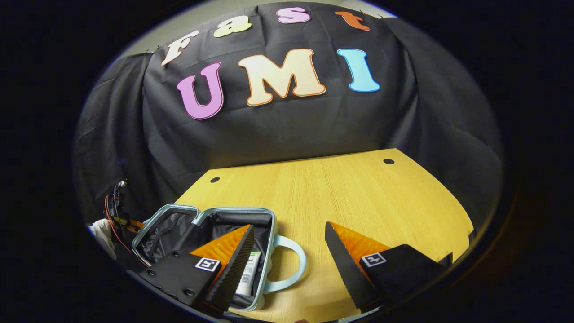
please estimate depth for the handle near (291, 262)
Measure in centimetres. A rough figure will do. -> 25 centimetres
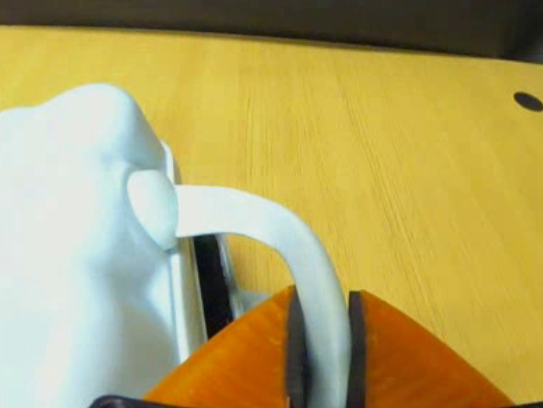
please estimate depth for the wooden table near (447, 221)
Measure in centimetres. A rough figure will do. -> 42 centimetres
